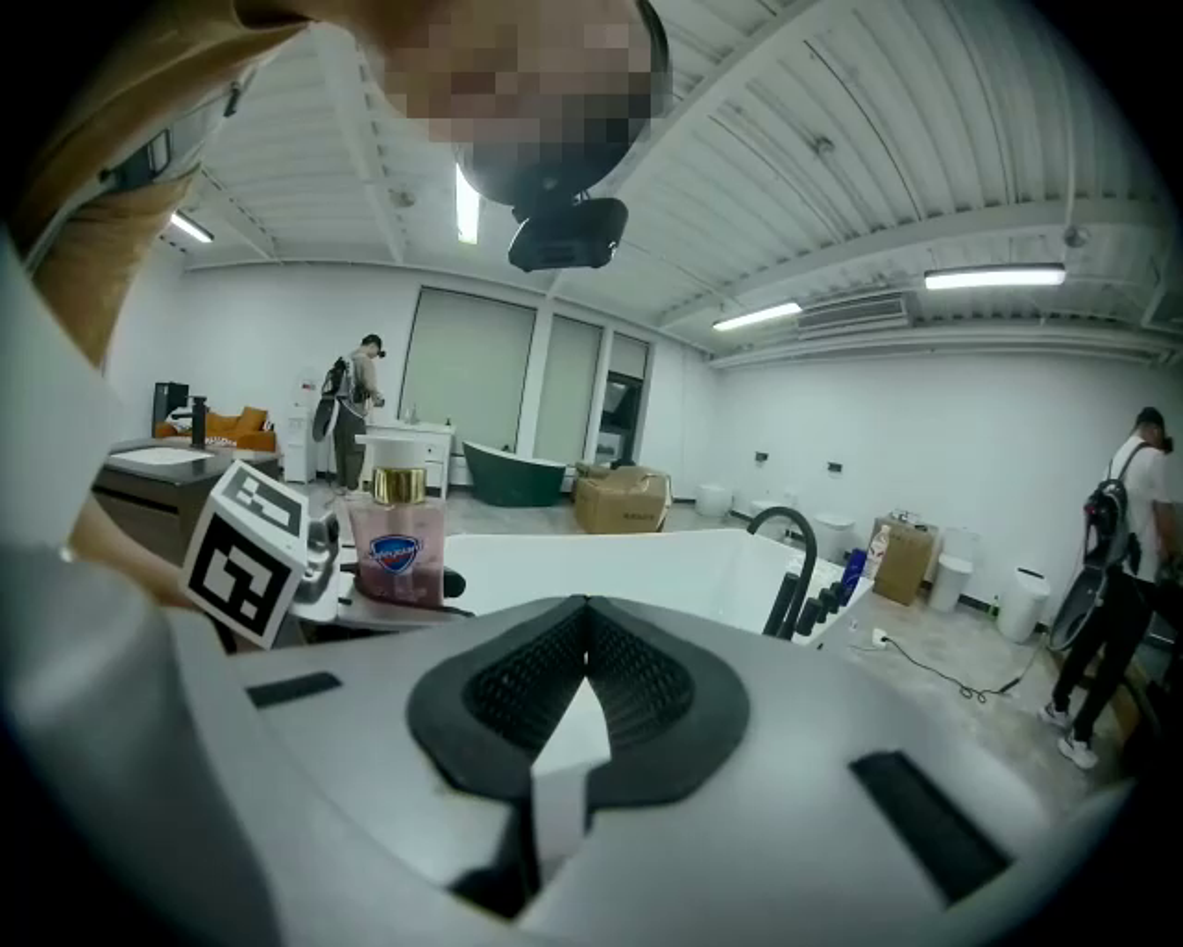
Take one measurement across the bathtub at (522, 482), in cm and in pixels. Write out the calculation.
Physical size ≈ 114.5 cm
Edges: (468, 470), (561, 491)
Size in the image = √((561 - 468)² + (491 - 470)²) = 95 px
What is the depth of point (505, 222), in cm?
213.8
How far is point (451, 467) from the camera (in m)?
3.303
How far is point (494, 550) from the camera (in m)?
0.850
